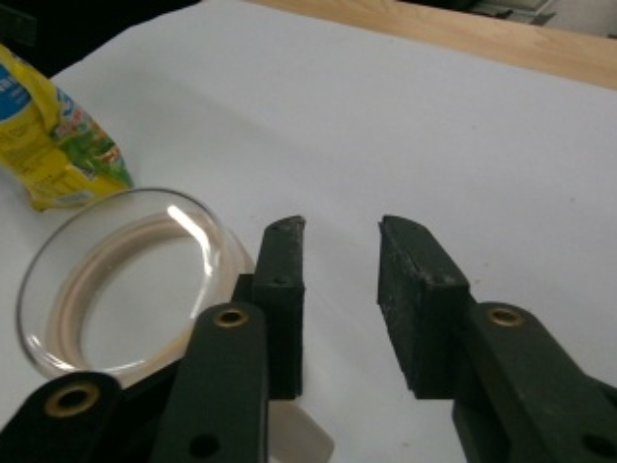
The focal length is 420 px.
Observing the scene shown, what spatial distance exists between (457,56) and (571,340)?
0.823 ft

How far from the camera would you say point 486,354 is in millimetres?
64

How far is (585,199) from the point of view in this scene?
0.785ft

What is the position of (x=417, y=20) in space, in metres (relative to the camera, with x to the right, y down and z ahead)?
(0.114, -0.222, 0.437)

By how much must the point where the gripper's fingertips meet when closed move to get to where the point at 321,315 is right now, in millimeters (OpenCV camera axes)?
(-2, 41, 123)

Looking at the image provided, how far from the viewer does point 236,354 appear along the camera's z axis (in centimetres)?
6.3

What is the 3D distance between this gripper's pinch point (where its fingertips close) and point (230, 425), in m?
0.067

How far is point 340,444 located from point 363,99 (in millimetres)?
258

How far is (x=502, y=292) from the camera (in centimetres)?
21.8

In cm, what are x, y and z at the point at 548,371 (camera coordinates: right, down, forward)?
(3.4, 2.0, 5.8)

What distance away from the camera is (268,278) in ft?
0.257

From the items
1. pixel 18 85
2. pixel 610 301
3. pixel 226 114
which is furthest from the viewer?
pixel 226 114

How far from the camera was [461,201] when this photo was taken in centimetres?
26.0

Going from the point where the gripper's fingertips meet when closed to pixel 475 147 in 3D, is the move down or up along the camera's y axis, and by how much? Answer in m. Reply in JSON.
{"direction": "up", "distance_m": 0.063}

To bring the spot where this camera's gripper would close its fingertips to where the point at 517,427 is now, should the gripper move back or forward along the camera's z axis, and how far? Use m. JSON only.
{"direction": "back", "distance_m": 0.060}

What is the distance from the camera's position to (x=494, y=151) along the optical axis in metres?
0.277

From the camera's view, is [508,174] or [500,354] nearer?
[500,354]

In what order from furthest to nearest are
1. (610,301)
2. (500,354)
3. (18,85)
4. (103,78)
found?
(103,78), (18,85), (610,301), (500,354)

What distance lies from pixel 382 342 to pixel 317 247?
7.4 cm

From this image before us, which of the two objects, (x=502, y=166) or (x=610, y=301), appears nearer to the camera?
(x=610, y=301)

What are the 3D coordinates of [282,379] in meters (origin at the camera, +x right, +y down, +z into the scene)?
(-0.005, 0.028, 0.080)

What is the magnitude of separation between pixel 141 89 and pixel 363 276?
0.338m

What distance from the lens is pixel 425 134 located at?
0.303 meters

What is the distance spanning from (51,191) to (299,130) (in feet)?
0.637

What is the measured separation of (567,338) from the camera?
197 millimetres

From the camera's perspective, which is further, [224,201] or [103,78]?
[103,78]

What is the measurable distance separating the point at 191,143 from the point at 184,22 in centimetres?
25.2
